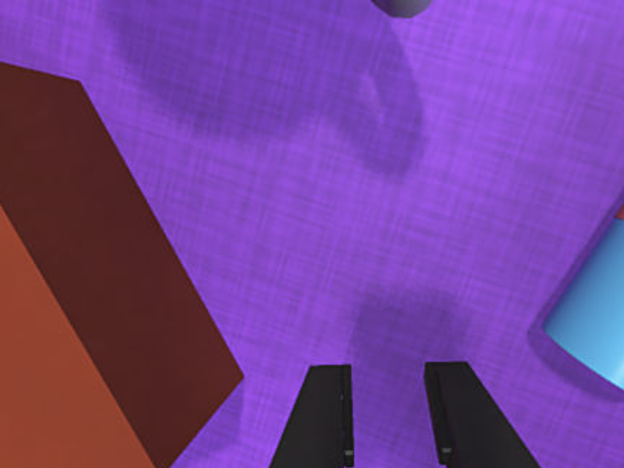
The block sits 76 millimetres from the gripper's fingertips.
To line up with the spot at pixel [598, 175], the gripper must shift right.
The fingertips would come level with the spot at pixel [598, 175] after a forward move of 36 millimetres.
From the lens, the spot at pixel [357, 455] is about 153 millimetres away.
